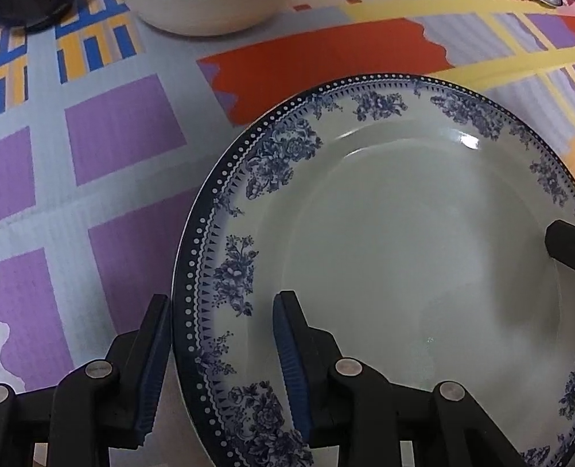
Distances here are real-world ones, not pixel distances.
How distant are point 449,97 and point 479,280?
0.095 meters

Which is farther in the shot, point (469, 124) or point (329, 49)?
point (329, 49)

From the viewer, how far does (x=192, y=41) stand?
192 mm

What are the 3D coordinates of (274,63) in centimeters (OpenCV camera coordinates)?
(-0.5, -10.0, 19.3)

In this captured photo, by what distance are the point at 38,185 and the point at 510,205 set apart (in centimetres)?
25.2

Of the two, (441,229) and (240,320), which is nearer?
(240,320)

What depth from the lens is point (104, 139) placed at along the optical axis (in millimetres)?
161

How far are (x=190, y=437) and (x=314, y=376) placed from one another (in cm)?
7.6

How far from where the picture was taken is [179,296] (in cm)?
10.9

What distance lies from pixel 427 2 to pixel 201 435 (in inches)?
13.89

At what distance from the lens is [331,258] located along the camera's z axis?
0.476 feet

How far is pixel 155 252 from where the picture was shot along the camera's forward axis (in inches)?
5.75

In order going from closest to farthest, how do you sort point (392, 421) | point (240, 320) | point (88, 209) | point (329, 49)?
point (392, 421), point (240, 320), point (88, 209), point (329, 49)

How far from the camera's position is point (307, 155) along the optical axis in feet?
0.486

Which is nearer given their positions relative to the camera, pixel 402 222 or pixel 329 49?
pixel 402 222

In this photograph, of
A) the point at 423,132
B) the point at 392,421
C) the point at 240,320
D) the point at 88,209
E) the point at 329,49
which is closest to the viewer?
the point at 392,421

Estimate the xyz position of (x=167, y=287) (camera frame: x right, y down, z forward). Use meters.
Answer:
(-0.050, 0.023, 0.141)

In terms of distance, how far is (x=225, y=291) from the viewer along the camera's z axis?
0.390 ft

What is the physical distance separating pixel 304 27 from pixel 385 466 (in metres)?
0.239

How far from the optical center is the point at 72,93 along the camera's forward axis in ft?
0.553

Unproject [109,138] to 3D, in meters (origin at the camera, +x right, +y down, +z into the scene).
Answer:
(-0.092, -0.049, 0.162)

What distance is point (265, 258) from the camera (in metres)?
0.133

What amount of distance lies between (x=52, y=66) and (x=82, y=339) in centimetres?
17.6
